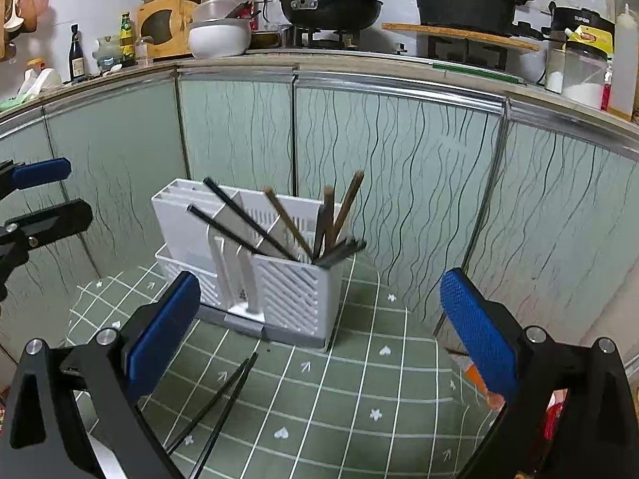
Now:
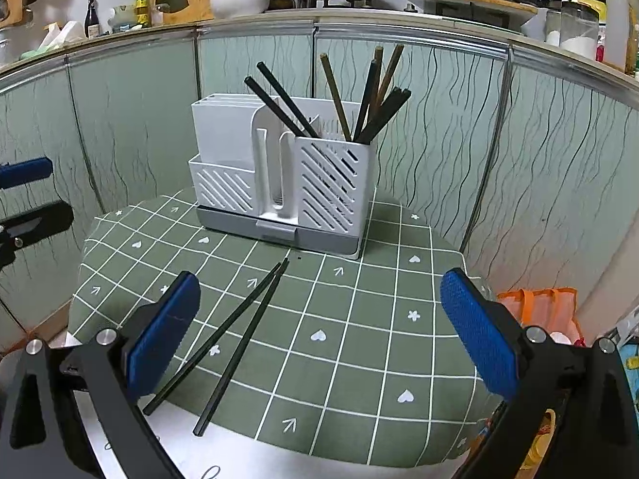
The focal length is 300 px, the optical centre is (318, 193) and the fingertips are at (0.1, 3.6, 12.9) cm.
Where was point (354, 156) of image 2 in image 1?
[313, 277]
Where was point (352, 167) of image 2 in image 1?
[312, 285]
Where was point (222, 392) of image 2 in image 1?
[197, 476]
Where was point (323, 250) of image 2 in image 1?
[292, 343]
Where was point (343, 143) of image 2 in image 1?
[301, 265]
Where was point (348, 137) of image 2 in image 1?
[308, 252]
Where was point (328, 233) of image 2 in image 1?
[295, 332]
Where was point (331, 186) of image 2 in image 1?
[292, 297]
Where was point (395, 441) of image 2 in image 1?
out of view
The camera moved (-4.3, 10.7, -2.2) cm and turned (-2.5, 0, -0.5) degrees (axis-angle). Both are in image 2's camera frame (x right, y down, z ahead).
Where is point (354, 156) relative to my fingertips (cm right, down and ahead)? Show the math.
Match in image 1: (313, 277)
Lens distortion: small
With the camera's turn undone = (313, 277) rotated by (2.5, 0, 0.5) degrees = (312, 263)
Disparity in y = 263 − 156 = 107 px
Pixels from centre = 263 − 193 = 70 px
Depth = (focal length × move down − pixels from centre × move ahead) ÷ disparity = (300 × 10.7 − 70 × (-2.2)) ÷ 107 = (3210 − (-154)) ÷ 107 = 3364 ÷ 107 = 31.4 cm
Right of the camera = (x − centre x) × depth ÷ focal length = (354 − 318) × 31.4 ÷ 300 = 3.8 cm
Down from the camera = (y − centre y) × depth ÷ focal length = (156 − 193) × 31.4 ÷ 300 = -3.9 cm
Offset = (right, down, depth) − fingertips = (3.8, -3.9, 31.4) − (0.1, 3.6, 12.9) = (3.7, -7.5, 18.5) cm
If I closed now, would that point be between the fingertips? no
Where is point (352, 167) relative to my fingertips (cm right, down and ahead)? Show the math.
Match in image 1: (312, 285)
Lens distortion: small
With the camera's turn undone = (312, 285) rotated by (2.5, 0, 0.5) degrees = (311, 271)
Disparity in y = 271 − 167 = 104 px
Pixels from centre = 271 − 193 = 78 px
Depth = (focal length × move down − pixels from centre × move ahead) ÷ disparity = (300 × 10.7 − 78 × (-2.2)) ÷ 104 = (3210 − (-171.6)) ÷ 104 = 3381.6 ÷ 104 = 32.5 cm
Right of the camera = (x − centre x) × depth ÷ focal length = (352 − 318) × 32.5 ÷ 300 = 3.7 cm
Down from the camera = (y − centre y) × depth ÷ focal length = (167 − 193) × 32.5 ÷ 300 = -2.8 cm
Offset = (right, down, depth) − fingertips = (3.7, -2.8, 32.5) − (0.1, 3.6, 12.9) = (3.6, -6.4, 19.6) cm
If I closed now, would that point be between the fingertips? no
